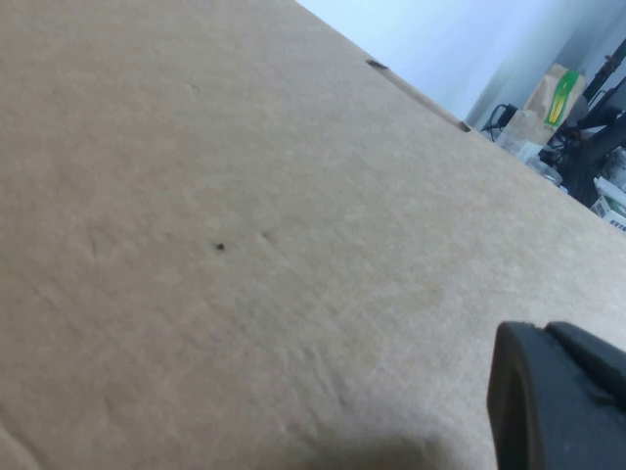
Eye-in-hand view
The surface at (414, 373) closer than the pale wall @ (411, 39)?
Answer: yes
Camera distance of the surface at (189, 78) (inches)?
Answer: The camera is 7.0 inches from the surface at (189, 78).
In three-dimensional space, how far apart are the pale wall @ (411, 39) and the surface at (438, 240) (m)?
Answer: About 0.647 meters.
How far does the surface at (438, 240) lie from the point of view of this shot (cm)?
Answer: It's 18.3 centimeters away.
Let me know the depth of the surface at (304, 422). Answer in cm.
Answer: About 10.3 centimeters from the camera.
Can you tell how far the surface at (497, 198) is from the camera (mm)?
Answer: It's roughly 240 millimeters from the lens.
